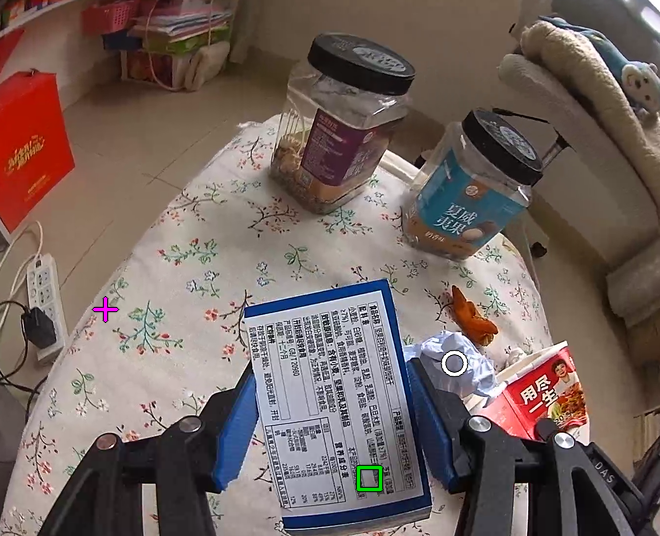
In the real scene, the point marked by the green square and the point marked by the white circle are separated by 12.5 cm, point to point.
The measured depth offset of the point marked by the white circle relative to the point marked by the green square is 10.2 cm.
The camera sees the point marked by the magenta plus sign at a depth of 19.5 cm.
